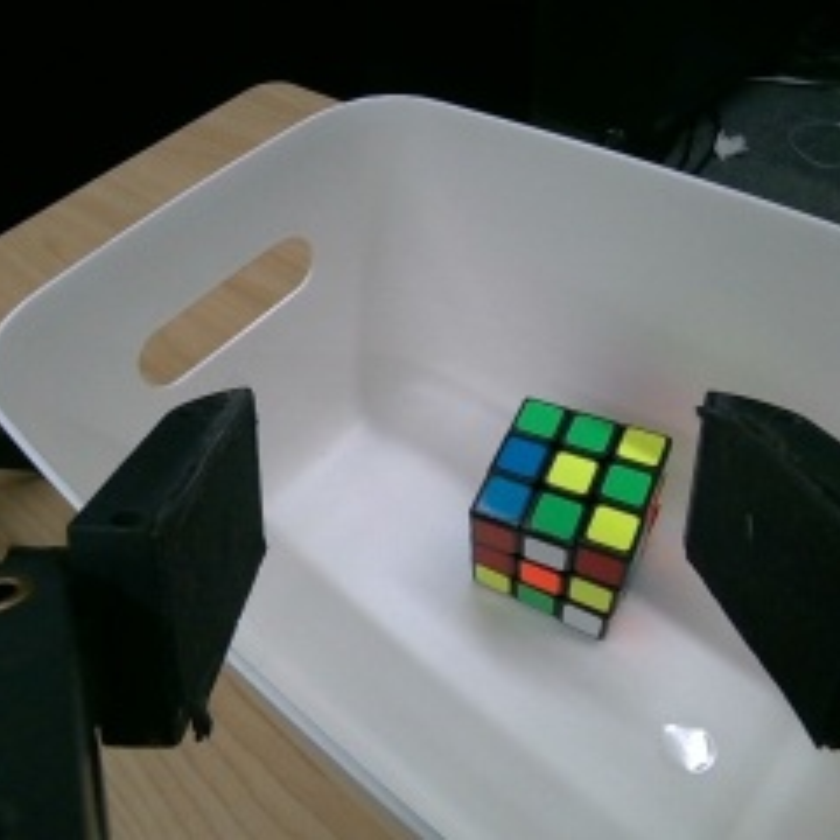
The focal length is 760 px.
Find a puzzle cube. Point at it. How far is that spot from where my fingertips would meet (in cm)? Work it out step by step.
Where the fingertips would meet: pixel (474, 464), depth ≈ 11.2 cm
Puzzle cube: pixel (561, 512), depth ≈ 25.7 cm
Ahead = object depth − fingertip depth = 25.7 − 11.2 = 14.5 cm
Right of the fingertips ≈ 4.1 cm
Down from the fingertips ≈ 2.5 cm
Distance = √(ahead² + right² + down²) = √(14.5² + 4.1² + 2.5²) = 15.3 cm
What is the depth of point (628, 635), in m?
0.286
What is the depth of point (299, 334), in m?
0.317
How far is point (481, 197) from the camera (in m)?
0.285
